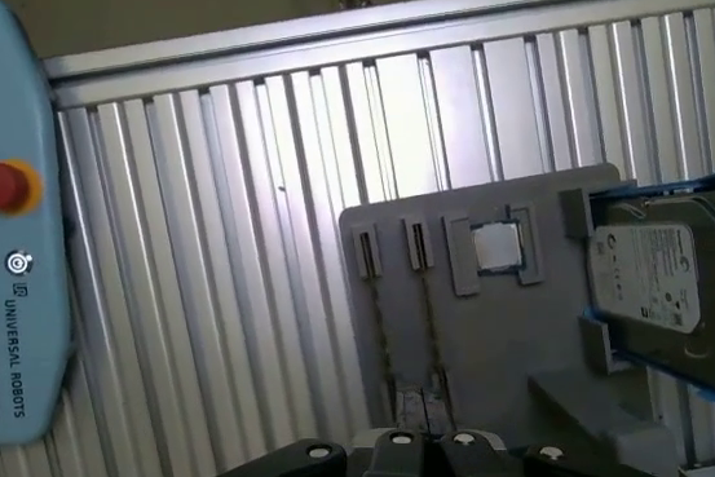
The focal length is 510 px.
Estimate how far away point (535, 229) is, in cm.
35.8
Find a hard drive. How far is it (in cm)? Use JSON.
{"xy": [683, 273], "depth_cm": 26.2}
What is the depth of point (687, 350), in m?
0.27
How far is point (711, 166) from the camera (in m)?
0.38
